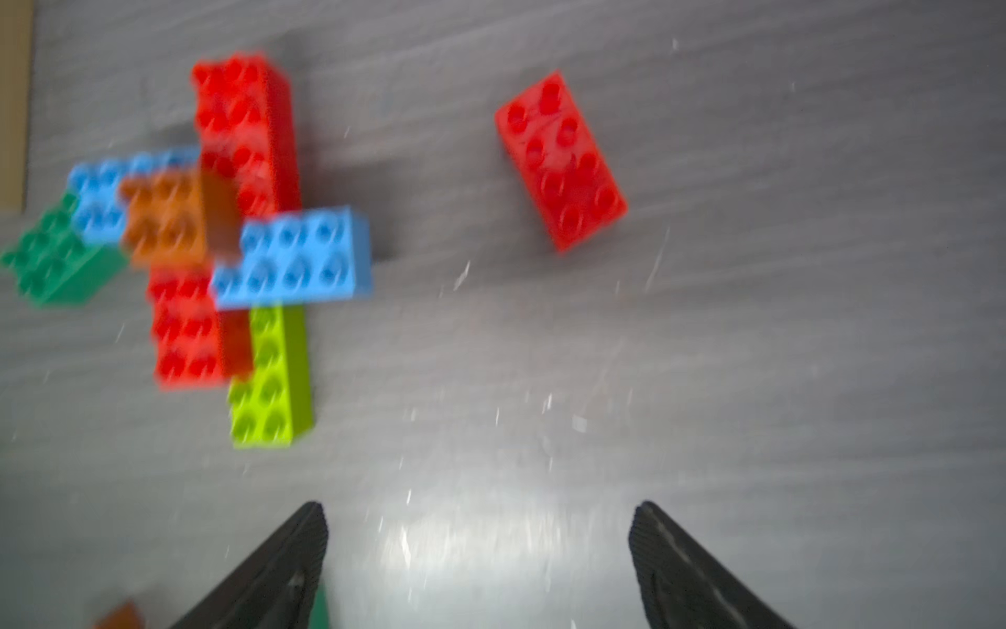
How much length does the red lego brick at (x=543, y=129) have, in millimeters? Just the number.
62
